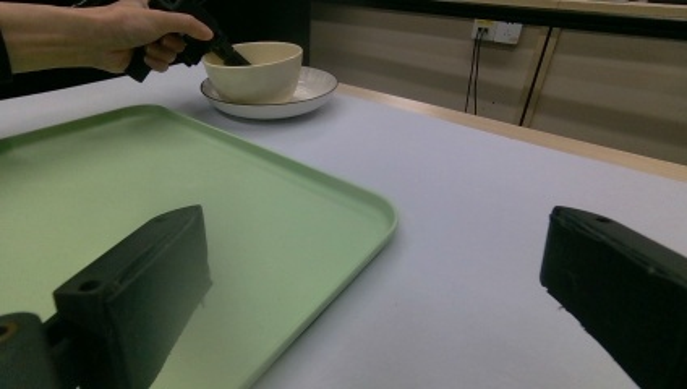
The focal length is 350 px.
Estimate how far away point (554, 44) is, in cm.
126.3
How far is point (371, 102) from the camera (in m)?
0.481
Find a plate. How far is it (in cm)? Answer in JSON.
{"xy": [318, 85], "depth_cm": 49.0}
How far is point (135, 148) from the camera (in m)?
0.359
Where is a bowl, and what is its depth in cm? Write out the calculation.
Position in the image: (261, 83)
Edges: (206, 72), (298, 72)
Span in pixels = 298 − 206 = 92 px
Real span ≈ 11.1 cm
Depth = focal length × real span / span in pixels = 350 × 11.1 / 92 = 42.2 cm
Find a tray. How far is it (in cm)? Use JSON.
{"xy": [99, 172], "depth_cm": 31.8}
